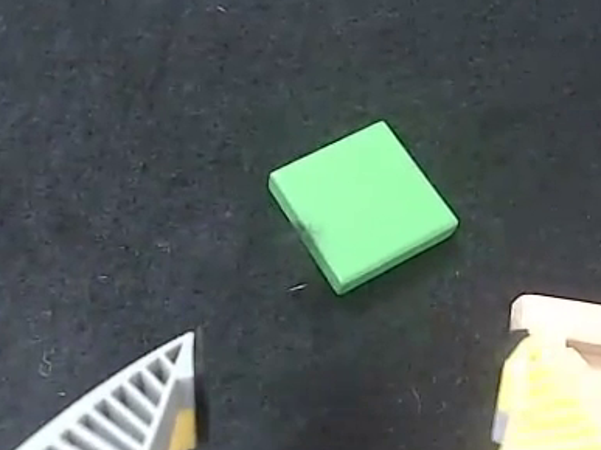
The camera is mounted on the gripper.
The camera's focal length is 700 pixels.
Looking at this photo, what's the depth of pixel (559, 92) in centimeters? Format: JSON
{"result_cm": 20.3}
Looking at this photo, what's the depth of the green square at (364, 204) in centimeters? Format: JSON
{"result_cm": 17.5}
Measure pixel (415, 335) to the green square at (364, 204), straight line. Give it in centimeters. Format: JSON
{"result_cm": 3.4}
